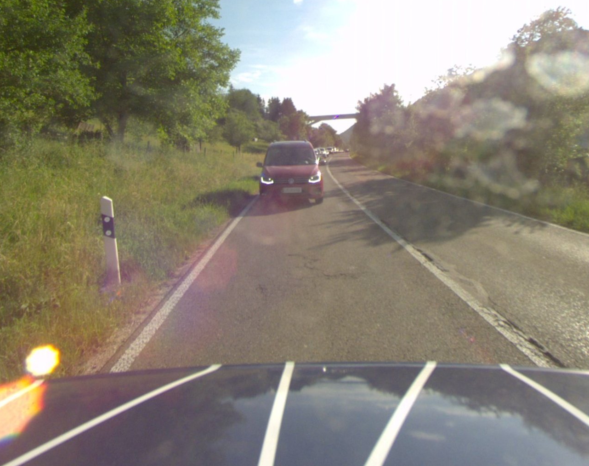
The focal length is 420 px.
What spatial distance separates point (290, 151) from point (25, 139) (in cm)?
729

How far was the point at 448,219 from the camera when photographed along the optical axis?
9.19 meters

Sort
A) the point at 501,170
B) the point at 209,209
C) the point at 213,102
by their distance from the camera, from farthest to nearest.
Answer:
the point at 213,102 → the point at 501,170 → the point at 209,209

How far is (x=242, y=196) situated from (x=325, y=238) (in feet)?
21.0

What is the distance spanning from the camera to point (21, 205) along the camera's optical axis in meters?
7.00

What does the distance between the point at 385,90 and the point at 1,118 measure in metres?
42.9

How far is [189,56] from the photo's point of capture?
1846 cm

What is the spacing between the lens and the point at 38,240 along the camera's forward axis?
6367 mm

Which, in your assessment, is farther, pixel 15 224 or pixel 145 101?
pixel 145 101

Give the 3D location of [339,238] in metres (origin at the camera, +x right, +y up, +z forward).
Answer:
(0.82, -0.06, 7.82)

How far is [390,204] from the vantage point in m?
11.8

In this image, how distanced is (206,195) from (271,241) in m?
4.70

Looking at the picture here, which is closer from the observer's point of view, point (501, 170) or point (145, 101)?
point (501, 170)

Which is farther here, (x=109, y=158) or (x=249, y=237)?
(x=109, y=158)

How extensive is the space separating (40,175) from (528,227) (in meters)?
10.1

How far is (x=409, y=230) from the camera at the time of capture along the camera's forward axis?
8270mm

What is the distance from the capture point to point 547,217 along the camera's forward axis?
8.35m

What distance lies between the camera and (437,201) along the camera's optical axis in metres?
12.1

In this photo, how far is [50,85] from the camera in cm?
825

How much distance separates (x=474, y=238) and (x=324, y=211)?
4.33 metres

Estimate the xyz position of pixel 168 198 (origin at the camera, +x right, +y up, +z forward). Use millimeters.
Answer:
(-3373, 936, 11178)

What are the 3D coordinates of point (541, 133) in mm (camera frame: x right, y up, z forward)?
(8476, 3418, 14017)

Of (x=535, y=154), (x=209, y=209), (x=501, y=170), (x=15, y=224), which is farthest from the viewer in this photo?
(x=501, y=170)
